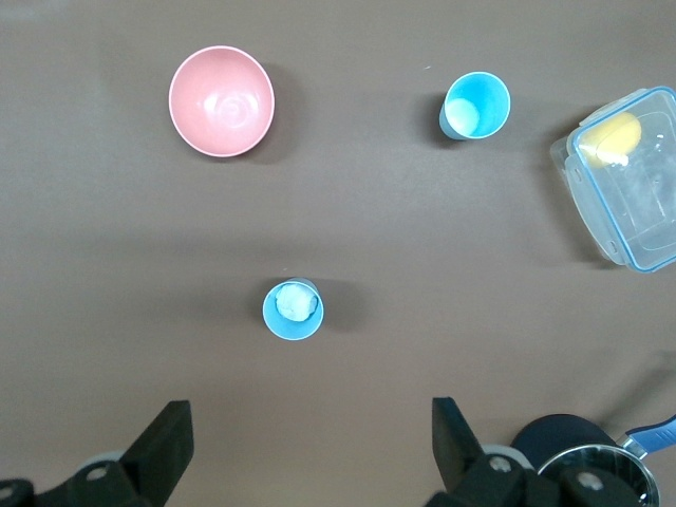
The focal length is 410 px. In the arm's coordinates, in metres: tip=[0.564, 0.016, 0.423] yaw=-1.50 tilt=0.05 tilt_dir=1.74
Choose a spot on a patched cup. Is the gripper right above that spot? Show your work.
Patched cup: at (292, 308)
Going straight down, the gripper lands at: (345, 261)
Error right in the picture ≈ -0.074 m
Error up in the picture ≈ -0.062 m
Picture right, in the arm's axes = (cos(yaw), sin(yaw)) = (cos(-1.50), sin(-1.50)) = (0.071, -0.997)
Picture up, in the arm's axes = (-sin(yaw), cos(yaw)) = (0.997, 0.071)
Move = error right × picture right + error up × picture up = -0.074 × (0.071, -0.997) + (-0.062) × (0.997, 0.071) = (-0.067, 0.069) m
Target = tip + move = (0.564, 0.016) + (-0.067, 0.069) = (0.497, 0.085) m
Distance to move = √((-0.067)² + 0.069²) = 0.096 m
Lined up (within 0.02 m)? 0.096 ≥ 0.02, so no
